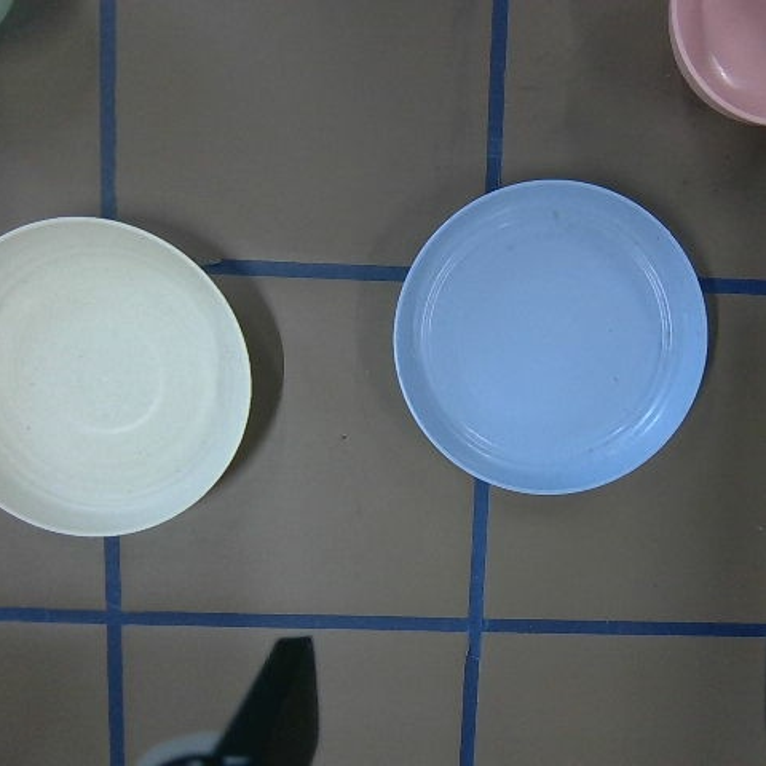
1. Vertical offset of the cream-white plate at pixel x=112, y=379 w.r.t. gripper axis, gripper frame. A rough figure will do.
up by 0.03 m
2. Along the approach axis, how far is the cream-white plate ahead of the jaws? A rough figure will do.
0.33 m
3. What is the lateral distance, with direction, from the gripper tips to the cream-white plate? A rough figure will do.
left by 0.26 m
